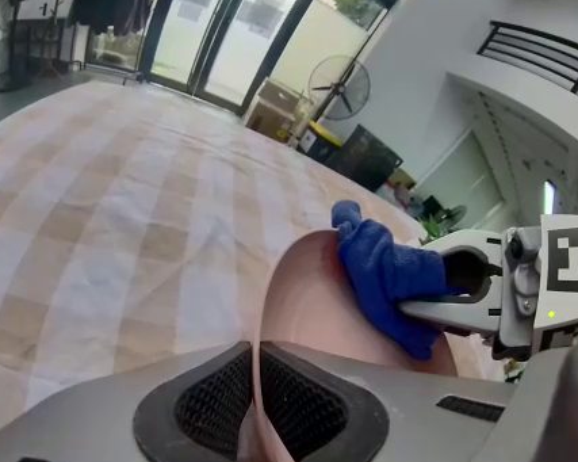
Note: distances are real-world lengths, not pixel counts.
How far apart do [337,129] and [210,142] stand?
292.8 cm

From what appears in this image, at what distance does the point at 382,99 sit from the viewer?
8.632 feet

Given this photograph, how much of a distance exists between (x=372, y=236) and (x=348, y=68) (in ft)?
9.675

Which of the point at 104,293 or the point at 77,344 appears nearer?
the point at 77,344

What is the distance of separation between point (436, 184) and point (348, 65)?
2.992 m

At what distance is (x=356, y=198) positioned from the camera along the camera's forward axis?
0.455 m

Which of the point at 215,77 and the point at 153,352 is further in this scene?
the point at 215,77

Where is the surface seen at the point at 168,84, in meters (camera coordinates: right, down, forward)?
(-1.597, -2.114, 2.247)

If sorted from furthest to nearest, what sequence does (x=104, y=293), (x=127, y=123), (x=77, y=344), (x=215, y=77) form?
1. (x=215, y=77)
2. (x=127, y=123)
3. (x=104, y=293)
4. (x=77, y=344)

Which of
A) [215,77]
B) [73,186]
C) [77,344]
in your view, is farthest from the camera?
[215,77]

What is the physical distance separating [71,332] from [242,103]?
3.270 metres

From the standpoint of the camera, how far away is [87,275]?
80 mm

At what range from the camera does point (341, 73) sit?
2265 mm

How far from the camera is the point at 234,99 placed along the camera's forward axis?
2.618 meters

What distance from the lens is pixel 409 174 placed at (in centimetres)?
361.8

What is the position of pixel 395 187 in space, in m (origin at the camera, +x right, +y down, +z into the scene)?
(1.975, -0.798, 3.667)

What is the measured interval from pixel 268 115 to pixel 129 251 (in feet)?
7.849

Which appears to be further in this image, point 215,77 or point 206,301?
point 215,77

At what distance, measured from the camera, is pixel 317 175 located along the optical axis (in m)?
0.410

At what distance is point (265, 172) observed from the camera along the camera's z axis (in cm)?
28.7

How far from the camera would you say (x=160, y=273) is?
0.366 ft

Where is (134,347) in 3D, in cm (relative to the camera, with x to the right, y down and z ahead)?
(-7.7, 6.0, 7.7)

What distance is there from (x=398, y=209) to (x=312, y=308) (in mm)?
622
